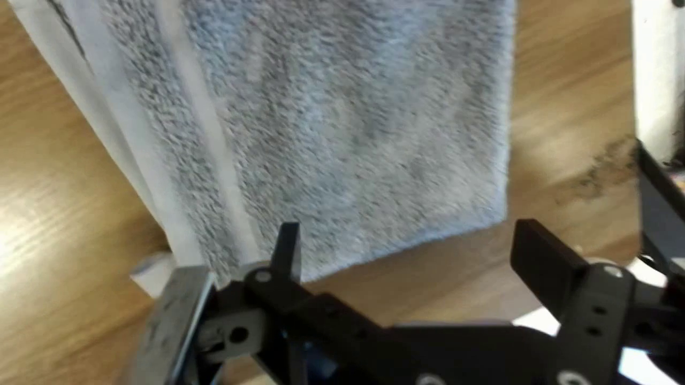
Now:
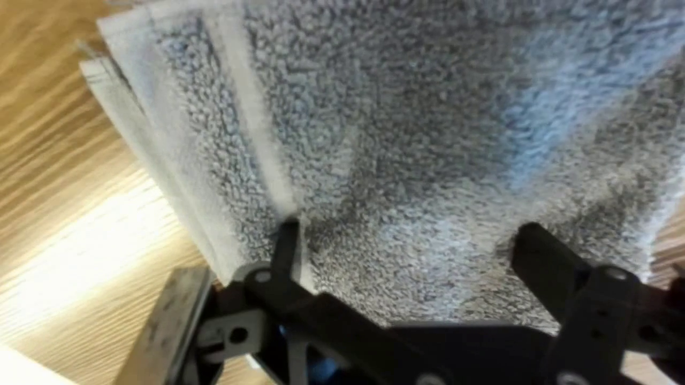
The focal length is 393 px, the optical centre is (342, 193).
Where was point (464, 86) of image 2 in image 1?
out of view
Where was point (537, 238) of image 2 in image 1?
on the gripper
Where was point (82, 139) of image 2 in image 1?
out of view
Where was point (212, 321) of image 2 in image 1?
on the gripper
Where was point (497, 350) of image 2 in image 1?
on the gripper
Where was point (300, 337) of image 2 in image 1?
on the gripper
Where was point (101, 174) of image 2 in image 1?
out of view
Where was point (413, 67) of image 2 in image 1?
out of view
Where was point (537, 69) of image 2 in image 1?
out of view
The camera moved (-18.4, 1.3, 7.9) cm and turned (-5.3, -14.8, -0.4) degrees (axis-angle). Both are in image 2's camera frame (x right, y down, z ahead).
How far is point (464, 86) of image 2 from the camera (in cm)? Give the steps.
In image 1: out of view, so can't triangulate
Depth ≈ 12.6 cm
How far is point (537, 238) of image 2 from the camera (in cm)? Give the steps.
In image 1: it moves with the camera, so can't triangulate
Depth ≈ 14.3 cm
